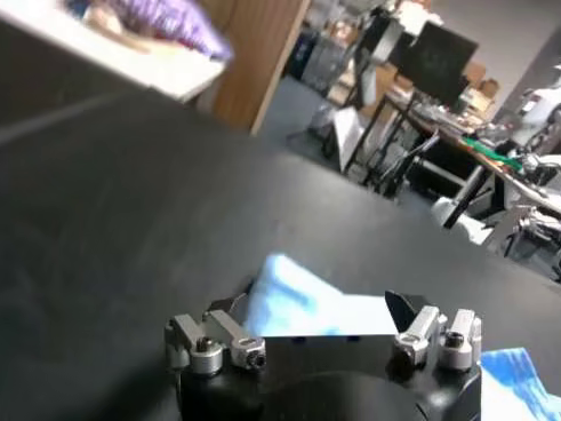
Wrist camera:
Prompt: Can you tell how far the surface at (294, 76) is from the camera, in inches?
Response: 236.2 in from the camera.

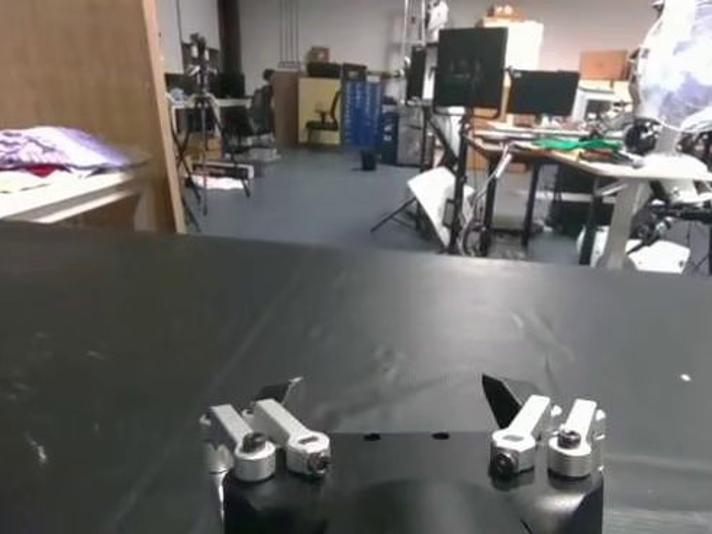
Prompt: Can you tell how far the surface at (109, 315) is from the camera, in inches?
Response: 17.3 in from the camera.

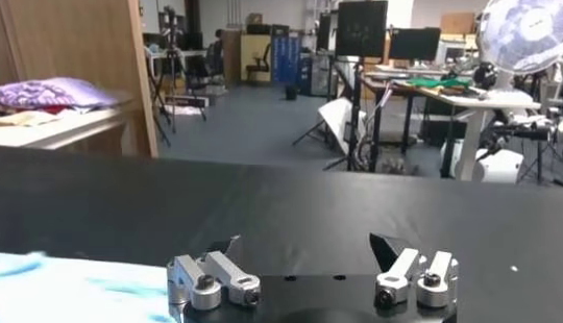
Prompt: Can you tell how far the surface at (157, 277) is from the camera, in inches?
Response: 13.3 in from the camera.

